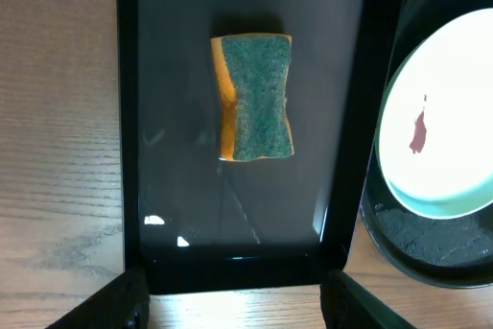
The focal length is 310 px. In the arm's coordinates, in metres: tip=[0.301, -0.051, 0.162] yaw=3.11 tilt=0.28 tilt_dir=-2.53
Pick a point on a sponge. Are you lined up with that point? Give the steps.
Sponge: at (250, 56)
Spot straight below the gripper: (187, 155)
Gap right in the image ~ 0.044 m
Gap up in the image ~ 0.076 m
Image right, in the arm's axes = (cos(yaw), sin(yaw)) = (cos(3.11), sin(3.11)) = (-1.000, 0.032)
Image up, in the arm's axes = (-sin(yaw), cos(yaw)) = (-0.032, -1.000)
Move = gap right * image right + gap up * image up = 0.044 * (-1.000, 0.032) + 0.076 * (-0.032, -1.000) = (-0.046, -0.075) m
Goal = tip + move = (0.301, -0.051) + (-0.046, -0.075) = (0.255, -0.126) m
Length of the move = sqrt((-0.046)**2 + (-0.075)**2) = 0.088 m
Lined up (within 0.02 m)? 0.088 >= 0.02, so no
